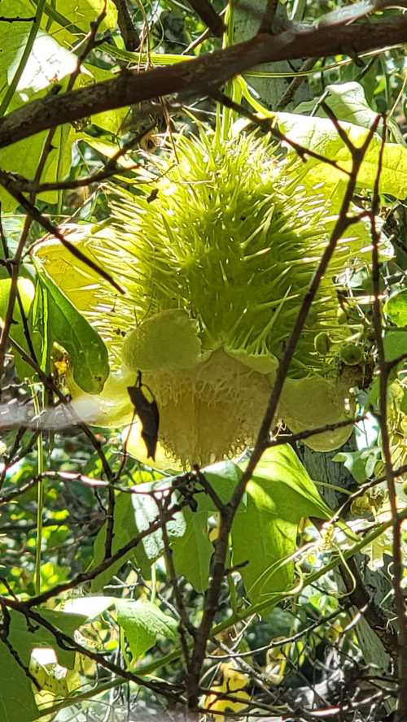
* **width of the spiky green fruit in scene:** 86 millimetres.
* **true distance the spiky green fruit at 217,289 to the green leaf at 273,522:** 106 millimetres.
